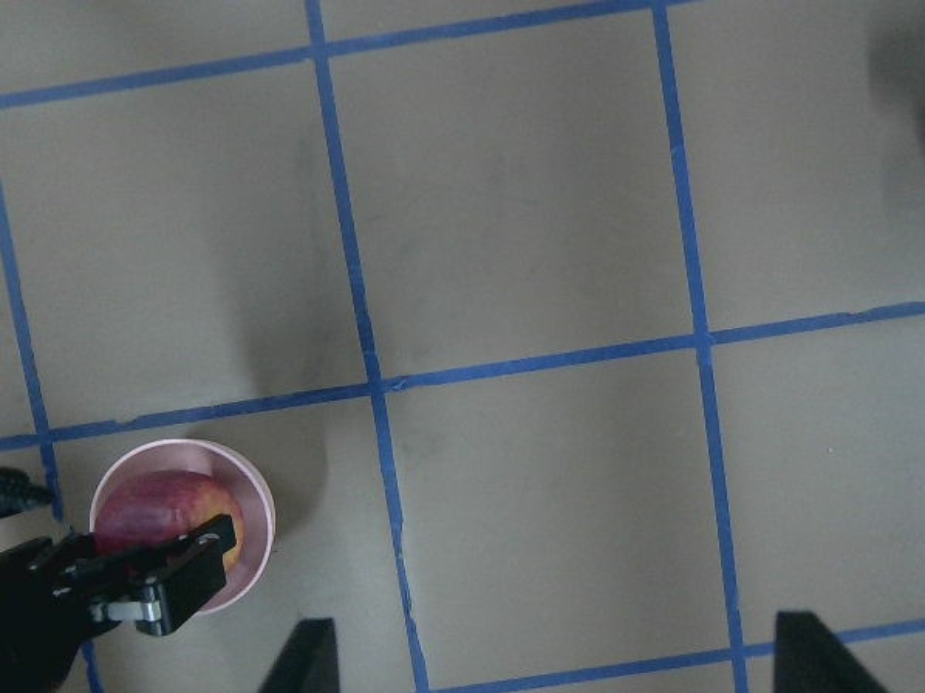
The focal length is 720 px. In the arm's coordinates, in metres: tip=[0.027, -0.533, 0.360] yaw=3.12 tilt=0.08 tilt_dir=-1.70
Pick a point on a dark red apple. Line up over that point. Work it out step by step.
Dark red apple: pixel (157, 506)
Spot straight below the gripper: (515, 442)
Gap right in the picture ≈ -0.219 m
Gap up in the picture ≈ -0.023 m
Picture right, in the arm's axes = (cos(yaw), sin(yaw)) = (cos(3.12), sin(3.12)) = (-1.000, 0.022)
Picture up, in the arm's axes = (-sin(yaw), cos(yaw)) = (-0.022, -1.000)
Move = gap right × picture right + gap up × picture up = -0.219 × (-1.000, 0.022) + (-0.023) × (-0.022, -1.000) = (0.220, 0.018) m
New position = tip + move = (0.027, -0.533) + (0.220, 0.018) = (0.247, -0.515) m
Length of the move = √(0.220² + 0.018²) = 0.221 m
Lined up before moving (within 0.02 m)? 0.221 ≥ 0.02, so no
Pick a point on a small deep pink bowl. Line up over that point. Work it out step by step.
Small deep pink bowl: pixel (191, 455)
Spot straight below the gripper: (515, 442)
Gap right in the picture ≈ -0.218 m
Gap up in the picture ≈ 0.001 m
Picture right, in the arm's axes = (cos(yaw), sin(yaw)) = (cos(3.12), sin(3.12)) = (-1.000, 0.022)
Picture up, in the arm's axes = (-sin(yaw), cos(yaw)) = (-0.022, -1.000)
Move = gap right × picture right + gap up × picture up = -0.218 × (-1.000, 0.022) + 0.001 × (-0.022, -1.000) = (0.218, -0.006) m
New position = tip + move = (0.027, -0.533) + (0.218, -0.006) = (0.245, -0.539) m
Length of the move = √(0.218² + (-0.006)²) = 0.218 m
Lined up before moving (within 0.02 m)? 0.218 ≥ 0.02, so no
